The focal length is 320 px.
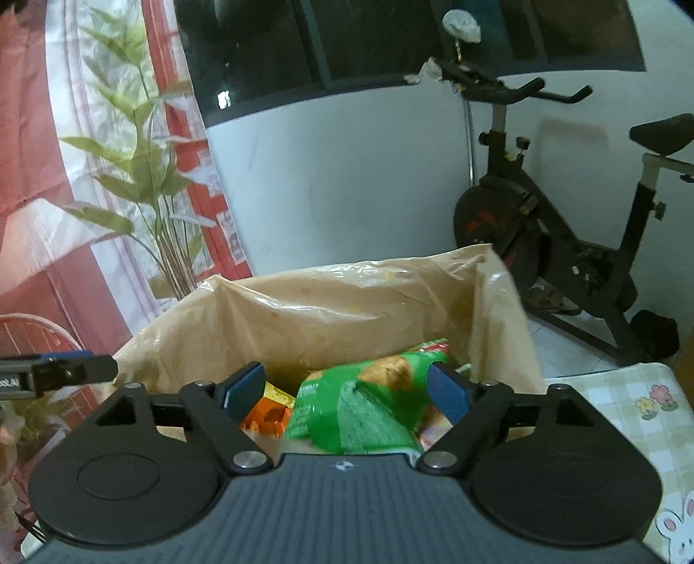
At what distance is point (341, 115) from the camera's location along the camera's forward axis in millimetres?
1122

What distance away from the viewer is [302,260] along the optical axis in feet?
4.036

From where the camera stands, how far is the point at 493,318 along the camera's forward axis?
0.596 ft

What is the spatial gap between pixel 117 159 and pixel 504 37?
5.460ft

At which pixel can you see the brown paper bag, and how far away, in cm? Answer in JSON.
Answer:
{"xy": [347, 303], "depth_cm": 30.2}

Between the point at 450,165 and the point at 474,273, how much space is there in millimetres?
1320

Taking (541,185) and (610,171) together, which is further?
(541,185)

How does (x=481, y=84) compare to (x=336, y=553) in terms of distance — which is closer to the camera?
(x=336, y=553)

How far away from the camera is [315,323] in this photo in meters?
0.316

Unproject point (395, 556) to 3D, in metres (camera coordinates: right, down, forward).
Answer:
(0.007, 0.038, 0.033)

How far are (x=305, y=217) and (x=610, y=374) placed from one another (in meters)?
1.070

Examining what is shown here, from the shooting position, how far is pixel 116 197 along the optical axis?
0.515 m

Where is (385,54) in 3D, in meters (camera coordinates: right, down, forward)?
(0.191, -1.092, 1.231)

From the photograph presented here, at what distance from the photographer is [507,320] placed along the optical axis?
169mm

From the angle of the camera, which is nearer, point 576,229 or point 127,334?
point 127,334

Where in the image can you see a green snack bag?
(364, 399)

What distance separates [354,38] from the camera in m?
1.162

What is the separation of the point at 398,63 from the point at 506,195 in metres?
0.831

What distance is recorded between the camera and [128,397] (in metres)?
0.073
